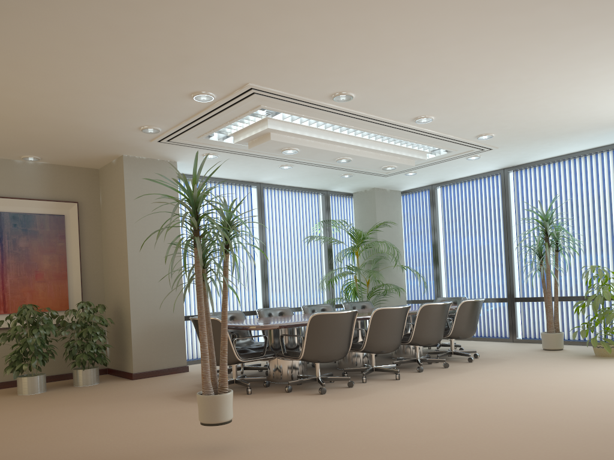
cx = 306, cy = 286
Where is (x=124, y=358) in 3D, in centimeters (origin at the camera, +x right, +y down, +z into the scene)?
(-253, 100, 733)

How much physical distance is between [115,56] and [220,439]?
3.14 m

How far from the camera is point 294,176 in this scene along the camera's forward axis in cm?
906

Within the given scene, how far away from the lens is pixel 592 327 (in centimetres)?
713

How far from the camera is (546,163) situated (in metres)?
8.72

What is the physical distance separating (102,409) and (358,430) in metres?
2.72

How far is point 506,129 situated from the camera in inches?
269

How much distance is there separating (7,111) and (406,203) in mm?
7676

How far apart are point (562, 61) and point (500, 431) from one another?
336 centimetres

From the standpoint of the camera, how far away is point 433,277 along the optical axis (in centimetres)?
1060

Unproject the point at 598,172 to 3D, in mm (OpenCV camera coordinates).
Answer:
(4525, -1761, 8202)

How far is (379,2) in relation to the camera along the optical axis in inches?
143

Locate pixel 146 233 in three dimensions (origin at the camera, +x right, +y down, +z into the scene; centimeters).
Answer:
(-222, -72, 730)

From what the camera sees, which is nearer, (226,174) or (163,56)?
(163,56)

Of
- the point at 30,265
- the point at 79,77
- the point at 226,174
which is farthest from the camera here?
the point at 226,174

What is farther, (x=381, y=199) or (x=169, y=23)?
(x=381, y=199)

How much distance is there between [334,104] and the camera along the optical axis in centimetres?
561

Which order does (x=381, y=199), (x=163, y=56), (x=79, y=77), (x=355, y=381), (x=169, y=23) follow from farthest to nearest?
(x=381, y=199) > (x=355, y=381) > (x=79, y=77) > (x=163, y=56) > (x=169, y=23)

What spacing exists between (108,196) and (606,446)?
675 cm

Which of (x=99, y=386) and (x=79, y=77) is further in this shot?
(x=99, y=386)

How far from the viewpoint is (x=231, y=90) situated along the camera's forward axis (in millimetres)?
5088

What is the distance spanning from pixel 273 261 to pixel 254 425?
5570mm

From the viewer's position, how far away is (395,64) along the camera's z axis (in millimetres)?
4683
